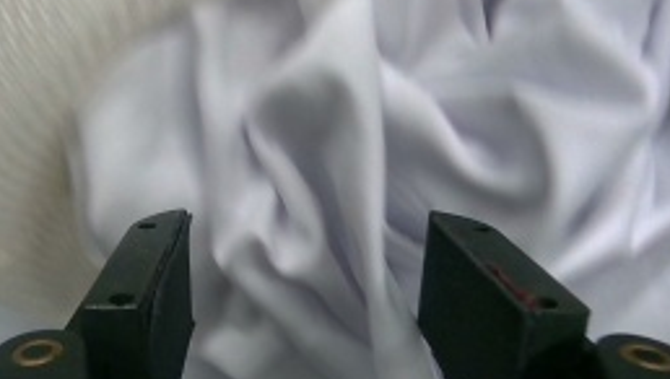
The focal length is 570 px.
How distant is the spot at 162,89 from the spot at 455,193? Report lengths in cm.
7.8
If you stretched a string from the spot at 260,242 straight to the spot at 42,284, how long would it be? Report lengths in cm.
7.8
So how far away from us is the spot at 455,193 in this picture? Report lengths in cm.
15.1
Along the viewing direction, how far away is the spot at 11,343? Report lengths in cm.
6.4
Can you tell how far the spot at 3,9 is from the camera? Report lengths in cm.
12.3
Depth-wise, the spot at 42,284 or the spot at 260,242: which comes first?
spot at 260,242
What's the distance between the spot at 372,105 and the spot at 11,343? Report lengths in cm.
7.4
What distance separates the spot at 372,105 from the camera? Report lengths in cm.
11.0
